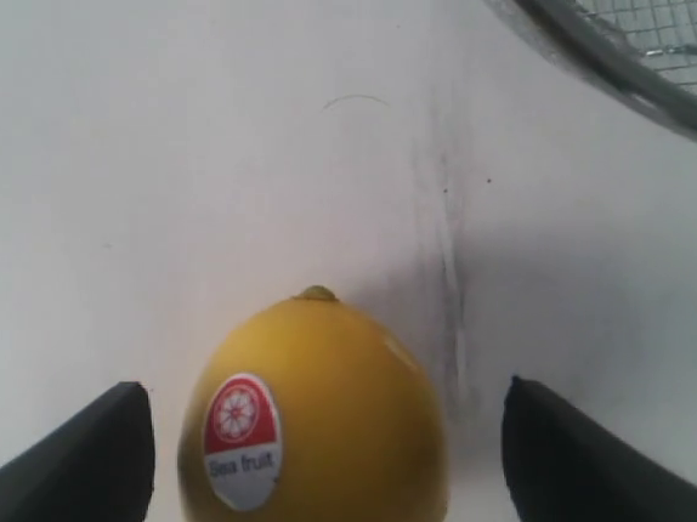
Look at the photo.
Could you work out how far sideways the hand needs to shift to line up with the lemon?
0.3 centimetres left
